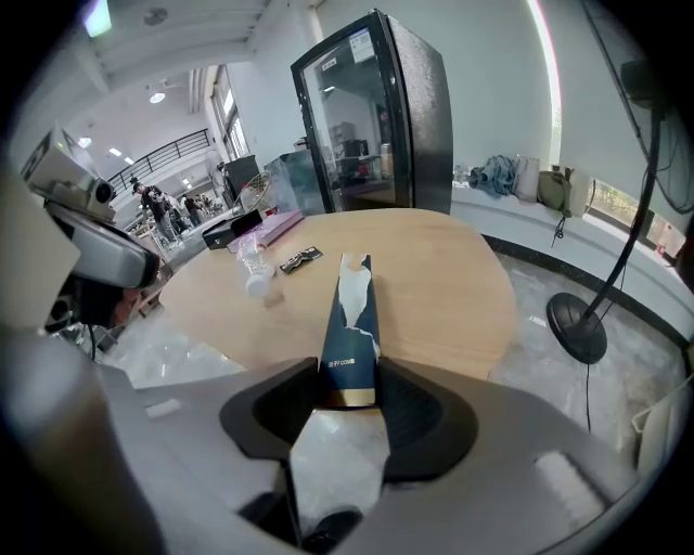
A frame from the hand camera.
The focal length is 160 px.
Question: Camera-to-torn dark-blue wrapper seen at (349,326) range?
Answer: 11.2cm

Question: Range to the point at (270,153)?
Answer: 210.5cm

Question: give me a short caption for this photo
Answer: wrist-camera view over a round wooden table

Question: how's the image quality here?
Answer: bright, with fisheye distortion and dark corners

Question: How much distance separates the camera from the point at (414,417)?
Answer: 6.2cm

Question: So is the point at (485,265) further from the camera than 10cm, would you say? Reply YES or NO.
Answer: YES

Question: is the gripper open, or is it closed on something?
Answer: it's closed around the end of a torn dark-blue box or wrapper.

